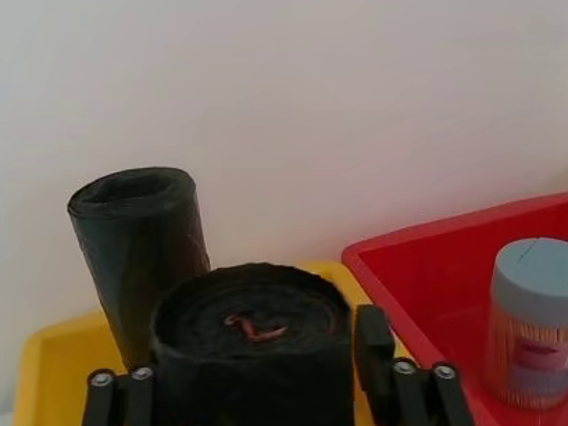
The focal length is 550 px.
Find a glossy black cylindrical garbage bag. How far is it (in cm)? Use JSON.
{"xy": [135, 215], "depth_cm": 19.3}
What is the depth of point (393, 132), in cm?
32.9
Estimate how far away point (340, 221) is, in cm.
34.4
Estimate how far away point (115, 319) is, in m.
0.22
